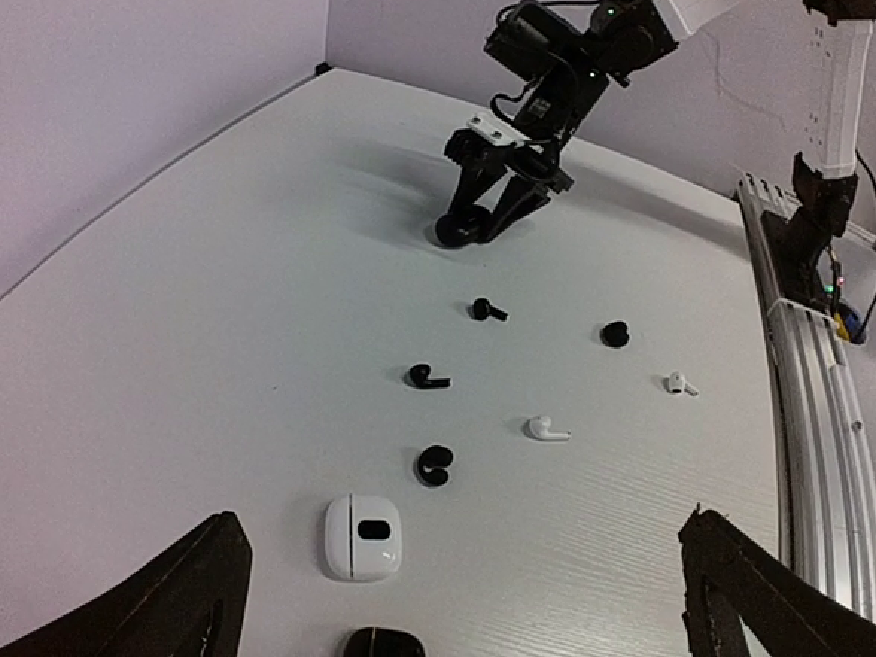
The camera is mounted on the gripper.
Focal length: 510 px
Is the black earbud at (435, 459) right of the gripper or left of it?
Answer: Left.
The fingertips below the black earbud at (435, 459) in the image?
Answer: Yes.
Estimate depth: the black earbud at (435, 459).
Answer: ~326 millimeters.
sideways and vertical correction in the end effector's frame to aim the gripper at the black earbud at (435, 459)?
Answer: Left: 18 millimeters, down: 153 millimeters.
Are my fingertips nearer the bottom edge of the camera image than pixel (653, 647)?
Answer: No.
